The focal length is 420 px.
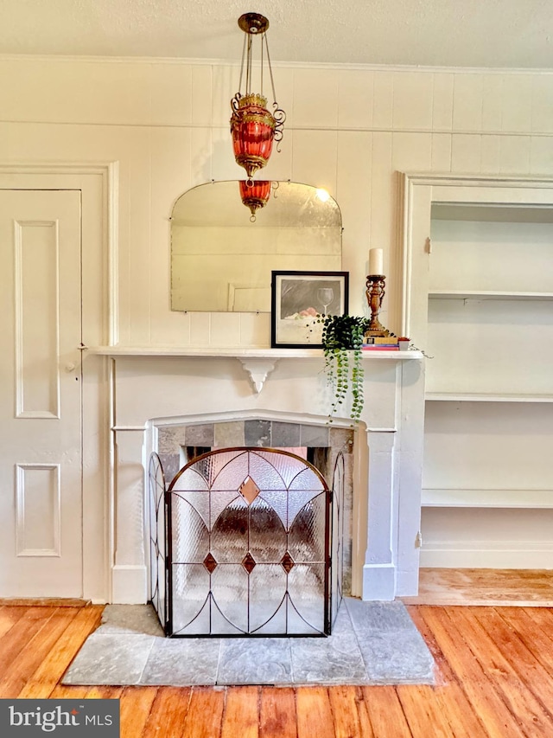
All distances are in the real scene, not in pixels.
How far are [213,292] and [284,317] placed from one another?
365mm

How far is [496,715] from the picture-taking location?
1481 mm

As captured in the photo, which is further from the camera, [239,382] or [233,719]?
[239,382]

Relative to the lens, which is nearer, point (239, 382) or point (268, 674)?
point (268, 674)

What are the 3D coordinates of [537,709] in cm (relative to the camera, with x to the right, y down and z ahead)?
(94, 122, 151)

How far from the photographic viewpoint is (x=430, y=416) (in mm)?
2355

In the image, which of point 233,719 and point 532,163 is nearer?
point 233,719

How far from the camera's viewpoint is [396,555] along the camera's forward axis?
2.09m

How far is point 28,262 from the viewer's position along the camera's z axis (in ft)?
6.67

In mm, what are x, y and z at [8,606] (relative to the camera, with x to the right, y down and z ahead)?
(-1284, 1138, 2010)

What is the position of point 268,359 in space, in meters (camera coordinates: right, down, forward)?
(-0.04, -0.04, 1.96)

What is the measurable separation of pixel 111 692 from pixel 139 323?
59.0 inches

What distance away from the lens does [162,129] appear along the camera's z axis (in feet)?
6.56

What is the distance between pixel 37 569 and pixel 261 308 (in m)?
1.69

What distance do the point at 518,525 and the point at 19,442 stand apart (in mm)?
2689

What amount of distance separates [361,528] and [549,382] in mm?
1348

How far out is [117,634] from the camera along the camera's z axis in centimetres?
182

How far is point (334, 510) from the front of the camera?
203 cm

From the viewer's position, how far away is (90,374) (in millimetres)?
2047

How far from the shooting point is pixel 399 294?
2.07m

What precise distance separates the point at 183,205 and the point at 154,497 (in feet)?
4.64
